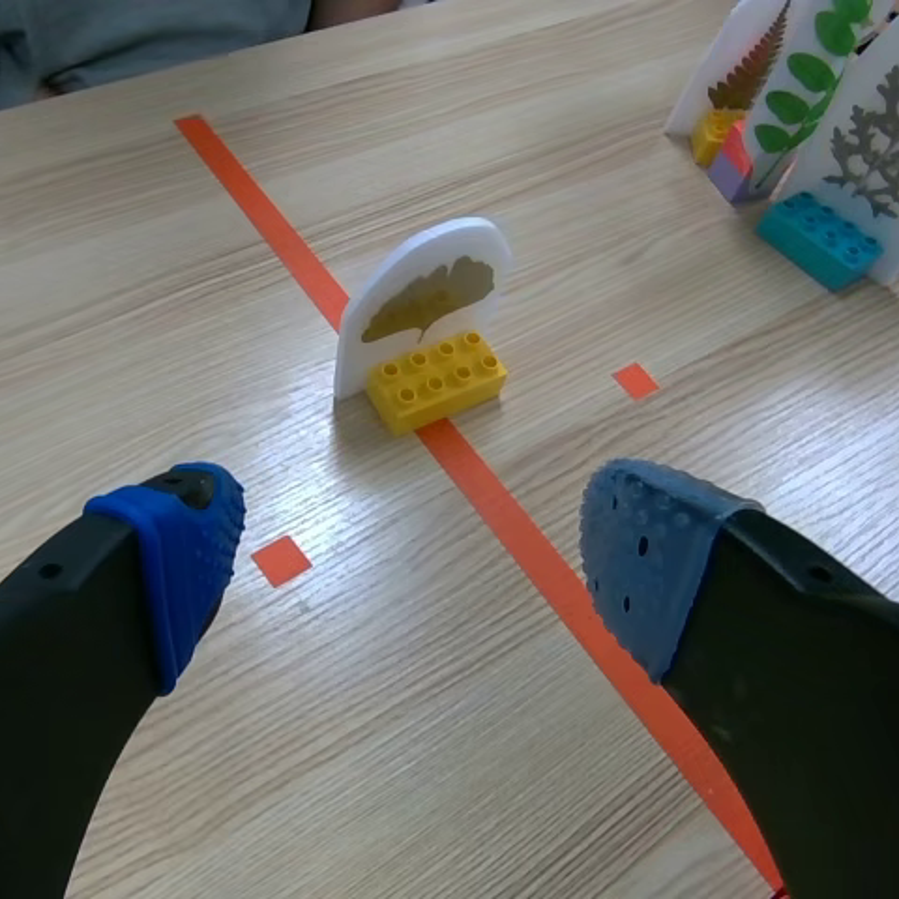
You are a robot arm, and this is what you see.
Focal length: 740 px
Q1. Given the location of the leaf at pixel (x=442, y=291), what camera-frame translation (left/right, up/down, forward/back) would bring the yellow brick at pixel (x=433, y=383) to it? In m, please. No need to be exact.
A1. 0.00 to the right; 0.04 up; 0.03 back

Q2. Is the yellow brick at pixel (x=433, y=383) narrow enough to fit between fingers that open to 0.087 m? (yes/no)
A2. yes

